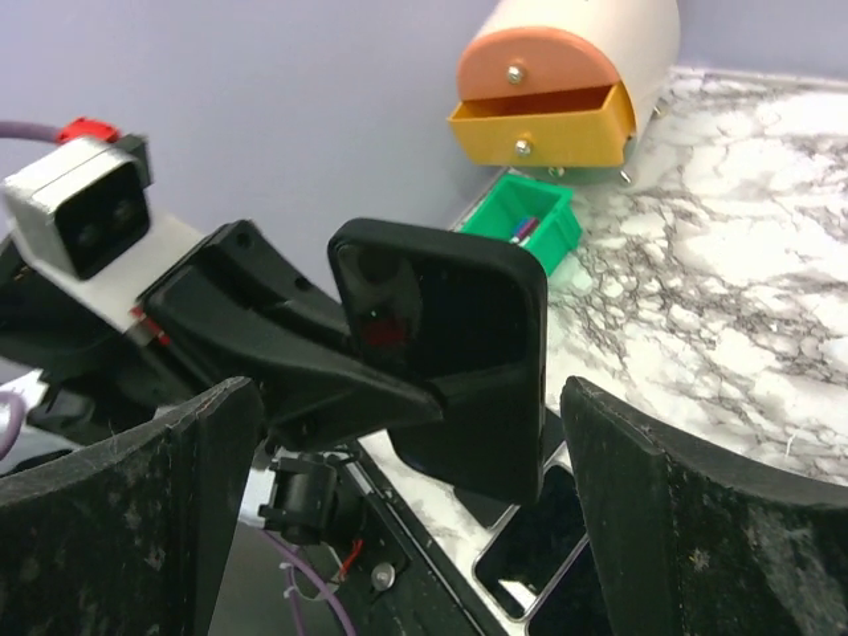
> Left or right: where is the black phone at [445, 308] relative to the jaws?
Right
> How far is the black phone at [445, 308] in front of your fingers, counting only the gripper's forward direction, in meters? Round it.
0.03 meters
